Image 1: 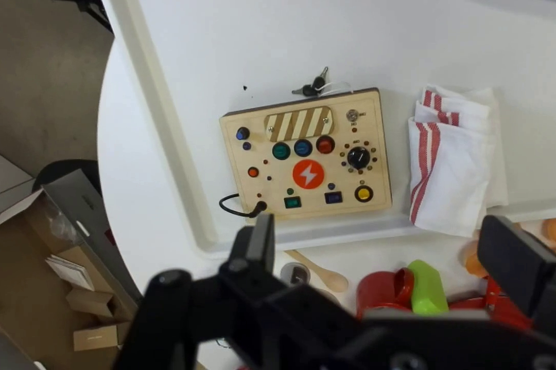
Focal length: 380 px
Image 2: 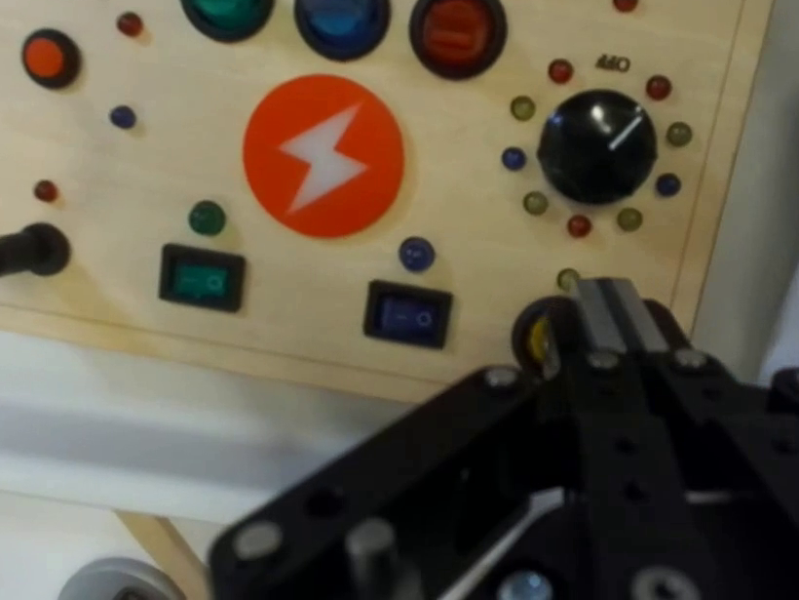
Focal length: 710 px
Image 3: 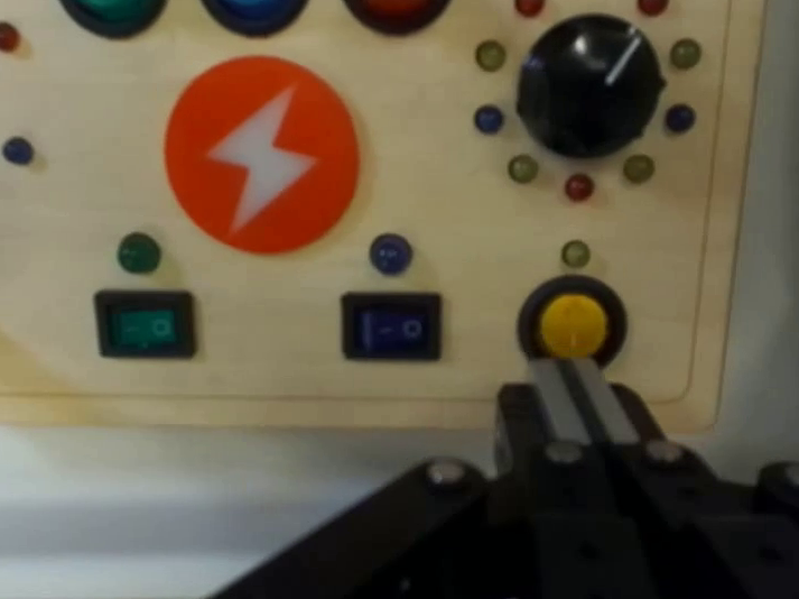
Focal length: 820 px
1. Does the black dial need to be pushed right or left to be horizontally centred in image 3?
left
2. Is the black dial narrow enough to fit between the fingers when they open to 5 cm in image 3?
Yes
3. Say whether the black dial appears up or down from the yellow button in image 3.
up
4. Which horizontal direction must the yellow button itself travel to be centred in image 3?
left
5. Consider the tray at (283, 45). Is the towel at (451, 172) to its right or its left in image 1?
right
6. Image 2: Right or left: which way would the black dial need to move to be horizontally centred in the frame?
left
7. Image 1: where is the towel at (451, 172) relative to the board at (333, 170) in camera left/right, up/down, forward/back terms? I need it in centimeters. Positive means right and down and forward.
12.4, 0.5, -5.4
